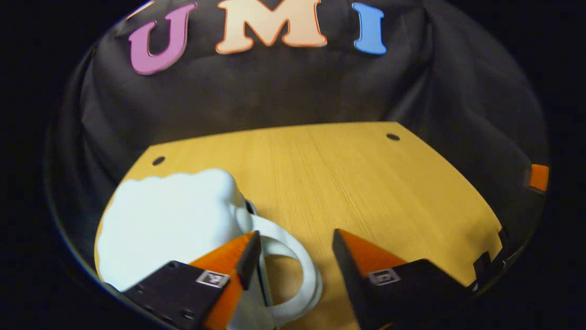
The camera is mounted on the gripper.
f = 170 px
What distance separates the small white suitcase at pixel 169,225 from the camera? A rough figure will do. approximately 122 millimetres
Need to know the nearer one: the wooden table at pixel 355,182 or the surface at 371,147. the wooden table at pixel 355,182
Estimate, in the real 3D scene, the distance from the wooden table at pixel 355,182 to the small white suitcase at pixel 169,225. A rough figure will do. approximately 340 millimetres
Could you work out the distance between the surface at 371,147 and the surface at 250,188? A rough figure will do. approximately 357 millimetres
